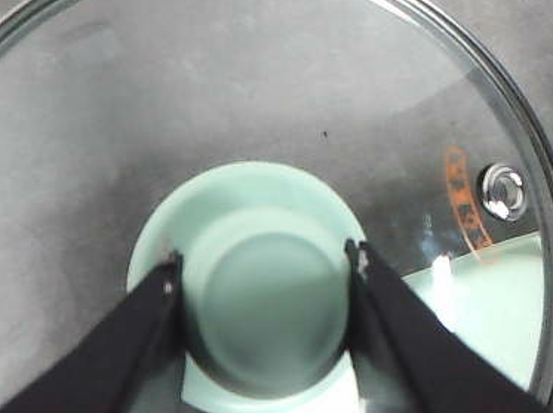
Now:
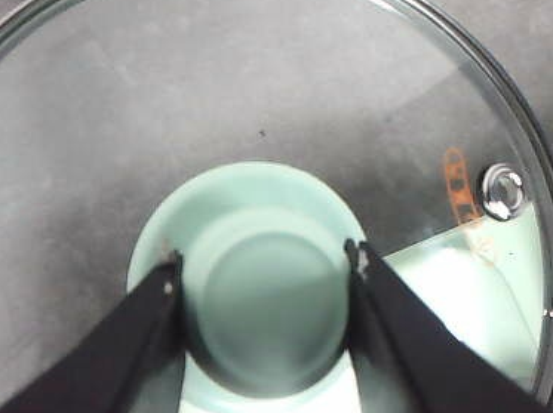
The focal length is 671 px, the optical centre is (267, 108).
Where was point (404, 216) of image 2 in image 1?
hidden
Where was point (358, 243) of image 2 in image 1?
on the gripper
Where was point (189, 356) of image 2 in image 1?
moved
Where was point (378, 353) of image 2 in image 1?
on the gripper
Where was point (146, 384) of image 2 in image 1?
on the gripper
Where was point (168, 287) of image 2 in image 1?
on the gripper
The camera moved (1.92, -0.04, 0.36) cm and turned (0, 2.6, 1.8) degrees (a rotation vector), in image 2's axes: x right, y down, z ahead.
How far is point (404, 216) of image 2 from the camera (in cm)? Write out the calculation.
Match in image 1: hidden, so can't triangulate
Depth ≈ 36.7 cm
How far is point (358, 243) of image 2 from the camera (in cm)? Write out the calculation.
Match in image 1: it moves with the camera, so can't triangulate
Depth ≈ 11.8 cm
